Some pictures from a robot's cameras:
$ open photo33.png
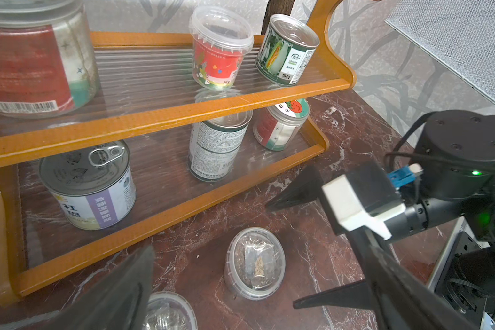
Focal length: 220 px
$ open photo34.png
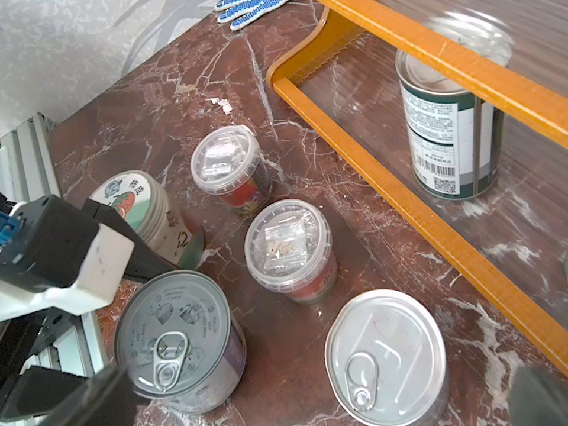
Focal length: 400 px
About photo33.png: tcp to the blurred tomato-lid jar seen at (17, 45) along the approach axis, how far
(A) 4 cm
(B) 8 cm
B
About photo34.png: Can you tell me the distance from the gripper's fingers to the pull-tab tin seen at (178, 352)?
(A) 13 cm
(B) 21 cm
B
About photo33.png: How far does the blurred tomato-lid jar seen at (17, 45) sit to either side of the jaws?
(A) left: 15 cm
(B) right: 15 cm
A
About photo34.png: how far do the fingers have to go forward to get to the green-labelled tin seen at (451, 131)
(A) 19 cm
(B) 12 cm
A
